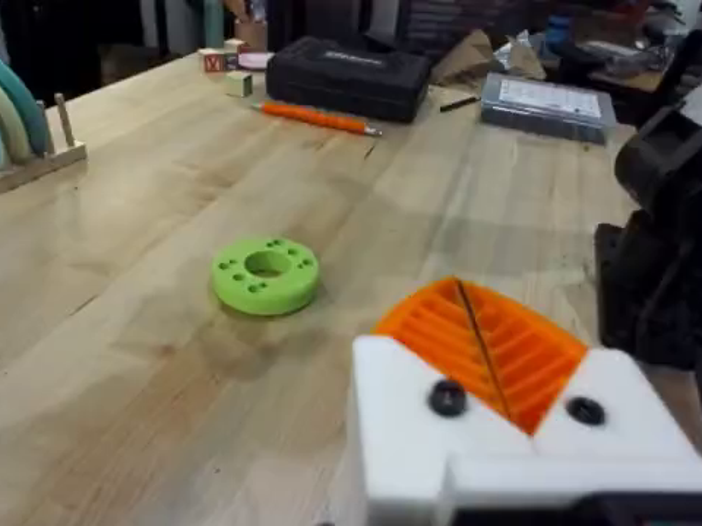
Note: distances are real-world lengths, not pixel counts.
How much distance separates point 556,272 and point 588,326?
75mm

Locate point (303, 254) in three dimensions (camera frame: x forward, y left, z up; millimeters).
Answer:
(452, 41, 7)

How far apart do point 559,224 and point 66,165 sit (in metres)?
0.546

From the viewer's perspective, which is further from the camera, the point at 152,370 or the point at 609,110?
the point at 609,110

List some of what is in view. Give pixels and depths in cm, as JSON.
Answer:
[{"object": "black case", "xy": [350, 76], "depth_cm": 76.8}, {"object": "orange pen", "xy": [312, 119], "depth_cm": 75.1}]

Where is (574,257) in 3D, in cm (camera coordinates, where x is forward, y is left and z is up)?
(53.7, -22.1, 0.5)

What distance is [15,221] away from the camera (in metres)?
0.483

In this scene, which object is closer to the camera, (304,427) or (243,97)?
(304,427)

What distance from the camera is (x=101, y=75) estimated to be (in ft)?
7.638

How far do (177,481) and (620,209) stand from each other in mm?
563

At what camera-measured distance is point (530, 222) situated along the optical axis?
58.7cm

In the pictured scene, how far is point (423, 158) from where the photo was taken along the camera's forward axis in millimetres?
697

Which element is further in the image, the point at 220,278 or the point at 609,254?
the point at 609,254

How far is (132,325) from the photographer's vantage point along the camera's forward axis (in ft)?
1.284

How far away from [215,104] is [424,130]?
1.015 feet

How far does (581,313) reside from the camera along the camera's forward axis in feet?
1.525

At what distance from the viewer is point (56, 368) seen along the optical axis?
0.350 m

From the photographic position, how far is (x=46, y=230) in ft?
1.566
